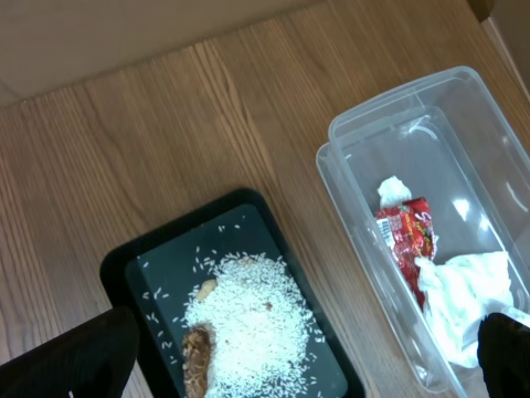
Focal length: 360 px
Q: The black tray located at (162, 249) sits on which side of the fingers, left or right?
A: left
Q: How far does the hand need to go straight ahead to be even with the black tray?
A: 10.6 inches
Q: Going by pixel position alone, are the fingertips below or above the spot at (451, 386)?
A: above
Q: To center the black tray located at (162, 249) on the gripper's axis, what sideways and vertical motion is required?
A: left by 6.7 inches and down by 6.2 inches
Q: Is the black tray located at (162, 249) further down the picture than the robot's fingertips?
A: no
